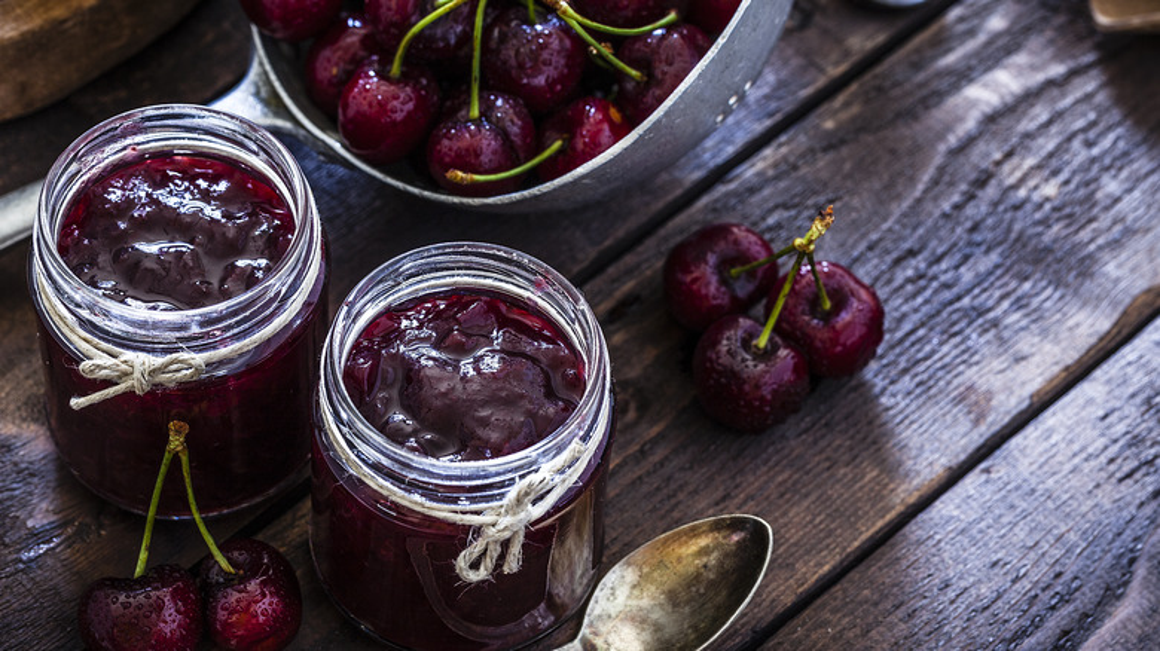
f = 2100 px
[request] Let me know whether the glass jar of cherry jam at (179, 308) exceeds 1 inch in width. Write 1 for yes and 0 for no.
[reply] 1
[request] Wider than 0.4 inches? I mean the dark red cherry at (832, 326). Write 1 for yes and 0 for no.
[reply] 1
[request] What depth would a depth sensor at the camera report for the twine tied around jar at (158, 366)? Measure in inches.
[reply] Roughly 15.1 inches.
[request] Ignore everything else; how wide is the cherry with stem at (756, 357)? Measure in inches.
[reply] Roughly 1.0 inches.
